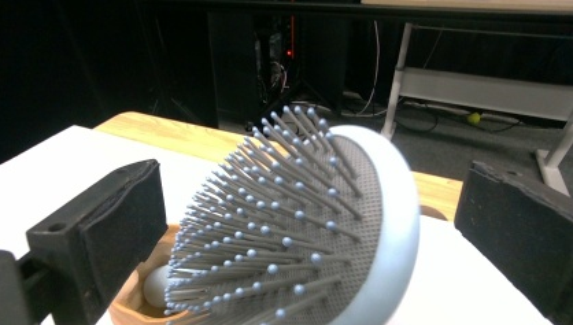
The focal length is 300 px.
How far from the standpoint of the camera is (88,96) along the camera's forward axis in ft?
3.979

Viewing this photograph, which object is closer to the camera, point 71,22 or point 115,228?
point 115,228

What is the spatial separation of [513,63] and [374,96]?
0.633m

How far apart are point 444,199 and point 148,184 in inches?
13.93

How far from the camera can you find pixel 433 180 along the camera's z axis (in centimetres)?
37.9

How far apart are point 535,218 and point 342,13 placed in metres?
0.959

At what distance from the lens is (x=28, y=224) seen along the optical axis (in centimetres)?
31.8

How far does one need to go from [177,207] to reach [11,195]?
21.3cm

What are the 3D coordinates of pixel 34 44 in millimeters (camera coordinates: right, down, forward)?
(-858, -403, 1002)

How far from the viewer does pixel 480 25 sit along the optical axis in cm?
78.6

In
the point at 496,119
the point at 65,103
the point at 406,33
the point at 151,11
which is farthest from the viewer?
the point at 496,119

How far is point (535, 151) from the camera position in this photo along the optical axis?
1.511m

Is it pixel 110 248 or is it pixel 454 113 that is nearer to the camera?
pixel 110 248

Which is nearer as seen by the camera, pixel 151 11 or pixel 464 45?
pixel 151 11

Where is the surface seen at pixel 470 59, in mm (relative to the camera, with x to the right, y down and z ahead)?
(888, -496, 1430)

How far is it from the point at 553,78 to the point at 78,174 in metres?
1.802

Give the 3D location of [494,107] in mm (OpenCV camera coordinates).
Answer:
(990, -262, 1416)

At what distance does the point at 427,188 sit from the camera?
36.7 centimetres

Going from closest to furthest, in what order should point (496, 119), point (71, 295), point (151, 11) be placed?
point (71, 295) < point (151, 11) < point (496, 119)

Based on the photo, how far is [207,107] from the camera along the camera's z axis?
1.467 m

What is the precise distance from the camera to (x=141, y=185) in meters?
0.075

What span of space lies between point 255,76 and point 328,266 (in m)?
1.572

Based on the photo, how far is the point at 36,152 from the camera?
1.405 ft
